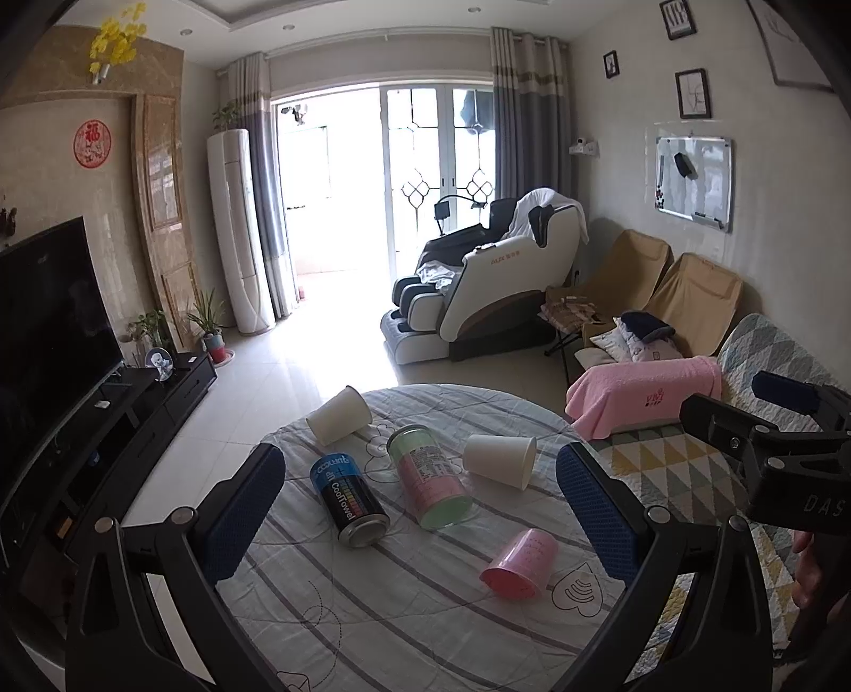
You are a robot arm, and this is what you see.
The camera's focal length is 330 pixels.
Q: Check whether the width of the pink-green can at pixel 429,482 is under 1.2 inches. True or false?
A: False
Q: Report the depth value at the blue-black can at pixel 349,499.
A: 13.2 inches
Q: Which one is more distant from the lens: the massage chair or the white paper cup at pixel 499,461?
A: The massage chair
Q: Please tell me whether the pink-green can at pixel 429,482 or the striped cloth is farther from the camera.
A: The pink-green can
